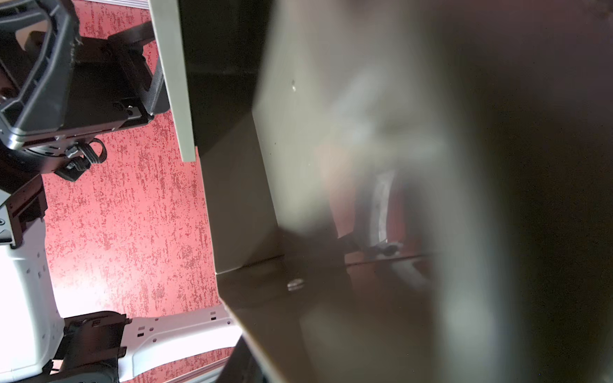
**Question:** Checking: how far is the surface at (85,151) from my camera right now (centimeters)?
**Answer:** Approx. 23 cm.

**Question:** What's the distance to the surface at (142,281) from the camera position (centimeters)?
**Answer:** Approx. 66 cm.

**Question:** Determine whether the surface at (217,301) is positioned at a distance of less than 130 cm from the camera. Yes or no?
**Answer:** Yes.

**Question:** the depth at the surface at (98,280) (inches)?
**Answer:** Approx. 24 in.

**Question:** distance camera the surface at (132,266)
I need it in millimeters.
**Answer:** Approx. 653 mm.

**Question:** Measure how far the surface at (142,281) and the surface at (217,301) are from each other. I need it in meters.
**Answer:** Approx. 0.22 m.

